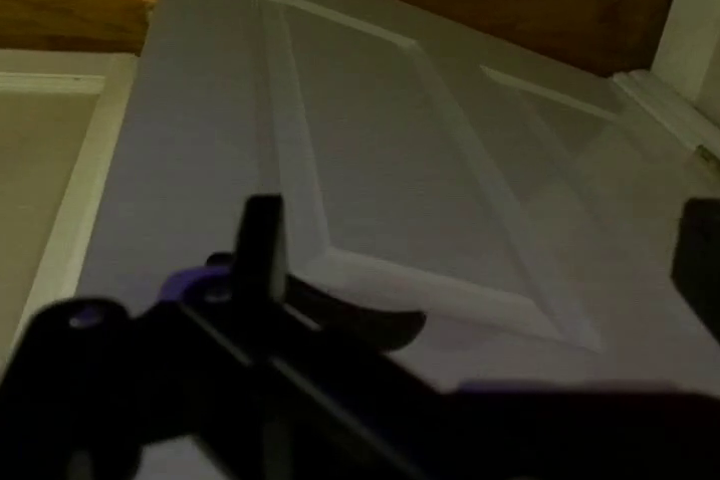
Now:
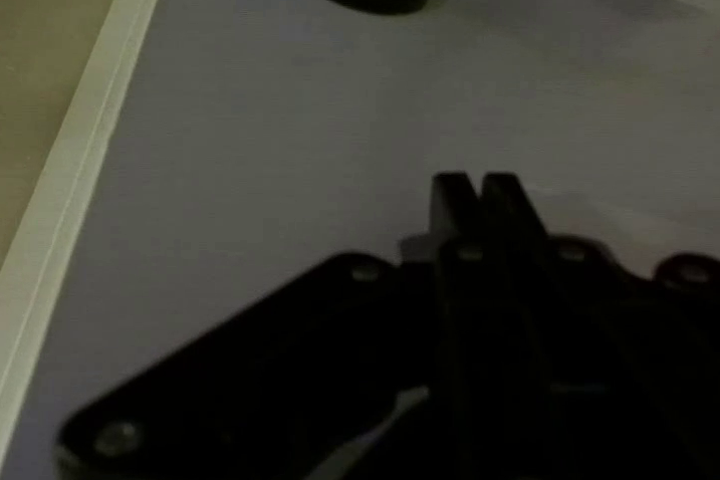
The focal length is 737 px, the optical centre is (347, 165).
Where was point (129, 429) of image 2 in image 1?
on the gripper
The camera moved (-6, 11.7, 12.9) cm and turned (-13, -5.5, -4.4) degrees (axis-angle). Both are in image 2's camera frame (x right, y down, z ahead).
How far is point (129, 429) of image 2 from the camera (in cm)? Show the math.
In image 1: it moves with the camera, so can't triangulate
Depth ≈ 8.6 cm
